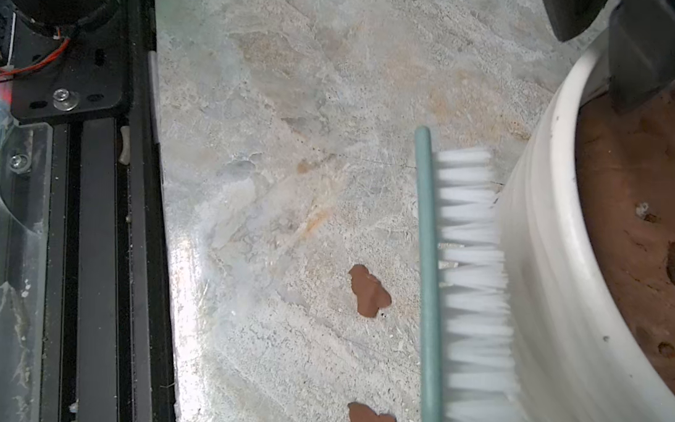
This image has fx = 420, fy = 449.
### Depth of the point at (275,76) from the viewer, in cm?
31.7 centimetres

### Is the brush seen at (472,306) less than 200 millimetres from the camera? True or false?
true

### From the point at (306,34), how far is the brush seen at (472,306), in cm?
27.9 centimetres

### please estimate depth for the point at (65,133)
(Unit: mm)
313 millimetres

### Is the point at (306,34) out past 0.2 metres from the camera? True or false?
true

